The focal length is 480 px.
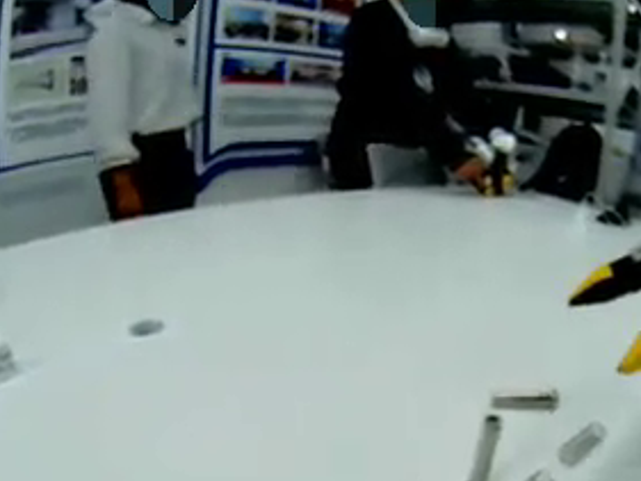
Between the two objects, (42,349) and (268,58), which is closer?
(42,349)

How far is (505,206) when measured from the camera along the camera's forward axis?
136.7cm

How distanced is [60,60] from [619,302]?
212.6 centimetres

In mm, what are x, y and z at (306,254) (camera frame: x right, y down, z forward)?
(-22, 22, 777)

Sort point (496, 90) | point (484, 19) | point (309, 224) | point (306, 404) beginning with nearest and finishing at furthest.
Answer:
point (306, 404)
point (309, 224)
point (496, 90)
point (484, 19)

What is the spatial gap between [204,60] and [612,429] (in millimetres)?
2303

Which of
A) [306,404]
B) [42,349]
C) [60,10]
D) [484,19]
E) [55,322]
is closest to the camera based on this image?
[306,404]

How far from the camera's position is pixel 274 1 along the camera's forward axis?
7.682ft

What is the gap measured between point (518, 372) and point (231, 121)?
2201 millimetres

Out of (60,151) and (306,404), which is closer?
(306,404)

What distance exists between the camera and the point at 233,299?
58.4 centimetres

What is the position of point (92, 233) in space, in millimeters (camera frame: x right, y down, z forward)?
(-473, -33, 931)

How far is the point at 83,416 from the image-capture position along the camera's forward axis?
1.119ft

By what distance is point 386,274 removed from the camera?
2.249ft

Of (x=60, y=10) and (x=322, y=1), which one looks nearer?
(x=60, y=10)

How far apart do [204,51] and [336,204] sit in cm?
142.6

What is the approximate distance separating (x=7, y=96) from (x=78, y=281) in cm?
154.8

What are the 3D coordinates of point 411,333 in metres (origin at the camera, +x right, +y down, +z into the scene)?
(0.096, 0.098, 0.498)

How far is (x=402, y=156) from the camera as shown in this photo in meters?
1.57

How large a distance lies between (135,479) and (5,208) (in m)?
1.95

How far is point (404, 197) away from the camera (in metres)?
1.37

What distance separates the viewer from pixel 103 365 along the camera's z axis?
1.376ft

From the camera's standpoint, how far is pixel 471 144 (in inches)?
58.64
